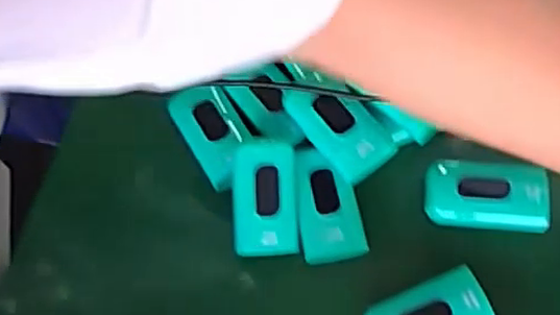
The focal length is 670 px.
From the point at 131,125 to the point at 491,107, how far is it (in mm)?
248

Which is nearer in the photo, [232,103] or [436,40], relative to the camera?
[436,40]

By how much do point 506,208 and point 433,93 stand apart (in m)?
0.142

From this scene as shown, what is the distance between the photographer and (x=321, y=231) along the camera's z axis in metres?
0.380

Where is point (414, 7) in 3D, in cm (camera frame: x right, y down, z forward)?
(5.0, -5.5, 25.1)

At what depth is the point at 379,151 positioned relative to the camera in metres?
0.385

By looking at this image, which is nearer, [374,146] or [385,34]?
[385,34]

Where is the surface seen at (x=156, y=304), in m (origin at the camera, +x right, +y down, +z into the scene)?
(-0.073, 0.087, 0.392)

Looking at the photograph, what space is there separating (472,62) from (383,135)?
0.439 ft

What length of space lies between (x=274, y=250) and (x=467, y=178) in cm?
11.9

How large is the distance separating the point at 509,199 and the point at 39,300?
0.925 feet

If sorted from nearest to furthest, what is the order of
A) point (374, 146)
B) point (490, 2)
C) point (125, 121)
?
point (490, 2) → point (374, 146) → point (125, 121)

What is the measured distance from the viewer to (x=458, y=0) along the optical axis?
25.1 centimetres

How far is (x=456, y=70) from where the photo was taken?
26.2 centimetres

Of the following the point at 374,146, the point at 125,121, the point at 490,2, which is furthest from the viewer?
the point at 125,121

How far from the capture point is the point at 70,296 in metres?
0.395

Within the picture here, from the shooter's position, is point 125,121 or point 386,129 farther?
point 125,121

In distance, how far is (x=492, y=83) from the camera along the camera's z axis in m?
0.261

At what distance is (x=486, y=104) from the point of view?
267mm

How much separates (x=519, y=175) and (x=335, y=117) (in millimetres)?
113

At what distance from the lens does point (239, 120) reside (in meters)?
0.409

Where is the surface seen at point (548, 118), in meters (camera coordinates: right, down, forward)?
(0.104, -0.015, 0.263)

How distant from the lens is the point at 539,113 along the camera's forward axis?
10.34 inches
